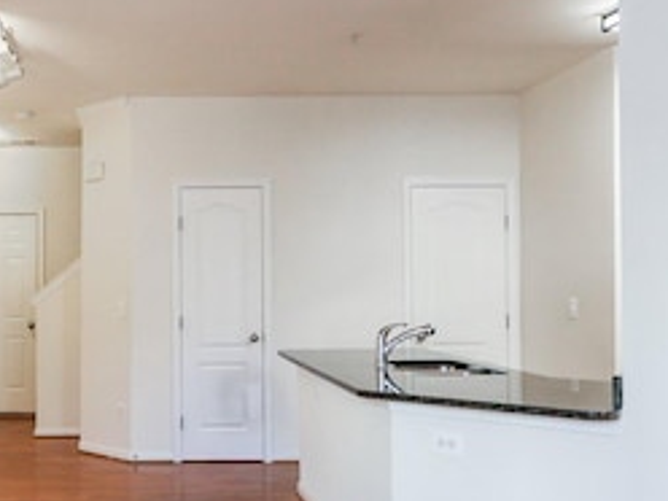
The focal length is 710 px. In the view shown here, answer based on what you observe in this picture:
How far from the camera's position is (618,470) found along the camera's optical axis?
254 centimetres

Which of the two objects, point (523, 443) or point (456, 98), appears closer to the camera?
point (523, 443)

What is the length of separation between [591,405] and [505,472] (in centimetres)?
37

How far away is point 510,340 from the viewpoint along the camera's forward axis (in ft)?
19.2

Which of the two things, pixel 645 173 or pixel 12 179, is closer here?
pixel 645 173

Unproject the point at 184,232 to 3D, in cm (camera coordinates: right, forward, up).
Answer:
(-114, 525, 13)

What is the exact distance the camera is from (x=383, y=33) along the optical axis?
4.31 m

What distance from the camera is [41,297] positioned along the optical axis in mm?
6114

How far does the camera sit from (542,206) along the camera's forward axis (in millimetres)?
5590

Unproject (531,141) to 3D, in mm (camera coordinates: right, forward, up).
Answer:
(1316, 5751, 765)

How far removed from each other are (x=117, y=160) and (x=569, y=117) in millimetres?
3115

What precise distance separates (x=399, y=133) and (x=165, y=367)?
2479 millimetres

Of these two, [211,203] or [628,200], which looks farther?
[211,203]

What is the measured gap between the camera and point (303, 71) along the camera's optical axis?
4901 millimetres

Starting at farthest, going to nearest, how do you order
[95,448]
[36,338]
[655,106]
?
[36,338] > [95,448] > [655,106]

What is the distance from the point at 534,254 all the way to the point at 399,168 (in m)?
1.13

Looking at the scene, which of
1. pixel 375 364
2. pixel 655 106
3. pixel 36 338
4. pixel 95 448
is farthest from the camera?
pixel 36 338

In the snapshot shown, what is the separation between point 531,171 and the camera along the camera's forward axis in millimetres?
5747

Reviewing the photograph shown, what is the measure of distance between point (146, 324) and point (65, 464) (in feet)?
3.98

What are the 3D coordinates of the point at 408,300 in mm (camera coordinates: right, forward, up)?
(477, 5627, -387)

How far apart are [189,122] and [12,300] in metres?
2.95

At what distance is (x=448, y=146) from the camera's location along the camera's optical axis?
19.0 feet

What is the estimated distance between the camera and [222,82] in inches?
197
